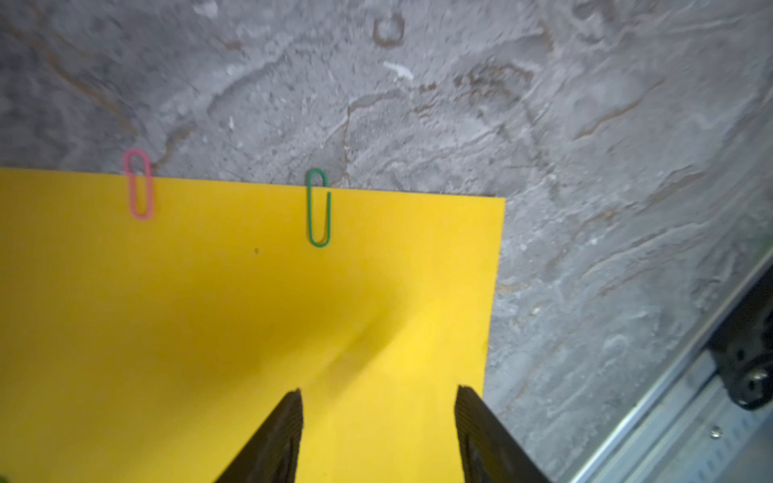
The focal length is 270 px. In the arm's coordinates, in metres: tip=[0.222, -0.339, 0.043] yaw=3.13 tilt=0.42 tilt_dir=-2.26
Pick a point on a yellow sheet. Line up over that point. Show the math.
Yellow sheet: pixel (209, 314)
Spot straight below the gripper: (363, 358)
Offset right in the image: about -0.059 m
Offset up in the image: about 0.026 m
Image right, in the arm's axes = (cos(yaw), sin(yaw)) = (cos(3.13), sin(3.13)) = (-1.000, 0.012)
Image up, in the arm's axes = (-sin(yaw), cos(yaw)) = (-0.012, -1.000)
Move = offset right * image right + offset up * image up = -0.059 * (-1.000, 0.012) + 0.026 * (-0.012, -1.000) = (0.059, -0.027) m
Target = tip + move = (0.222, -0.339) + (0.059, -0.027) = (0.281, -0.366) m
Length of the move = sqrt(0.059^2 + (-0.027)^2) = 0.065 m
Lined up to begin with (within 0.02 m)? 0.065 >= 0.02, so no
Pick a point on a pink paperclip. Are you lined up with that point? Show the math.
Pink paperclip: pixel (139, 184)
Spot straight below the gripper: (363, 358)
Offset right in the image: about -0.076 m
Offset up in the image: about 0.070 m
Image right, in the arm's axes = (cos(yaw), sin(yaw)) = (cos(3.13), sin(3.13)) = (-1.000, 0.012)
Image up, in the arm's axes = (-sin(yaw), cos(yaw)) = (-0.012, -1.000)
Move = offset right * image right + offset up * image up = -0.076 * (-1.000, 0.012) + 0.070 * (-0.012, -1.000) = (0.075, -0.071) m
Target = tip + move = (0.222, -0.339) + (0.075, -0.071) = (0.297, -0.410) m
Length of the move = sqrt(0.075^2 + (-0.071)^2) = 0.103 m
Lined up (within 0.02 m)? 0.103 >= 0.02, so no
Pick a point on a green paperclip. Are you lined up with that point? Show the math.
Green paperclip: pixel (319, 207)
Spot straight below the gripper: (363, 358)
Offset right in the image: about -0.018 m
Offset up in the image: about 0.063 m
Image right, in the arm's axes = (cos(yaw), sin(yaw)) = (cos(3.13), sin(3.13)) = (-1.000, 0.012)
Image up, in the arm's axes = (-sin(yaw), cos(yaw)) = (-0.012, -1.000)
Move = offset right * image right + offset up * image up = -0.018 * (-1.000, 0.012) + 0.063 * (-0.012, -1.000) = (0.017, -0.063) m
Target = tip + move = (0.222, -0.339) + (0.017, -0.063) = (0.239, -0.402) m
Length of the move = sqrt(0.017^2 + (-0.063)^2) = 0.065 m
Lined up (within 0.02 m)? 0.065 >= 0.02, so no
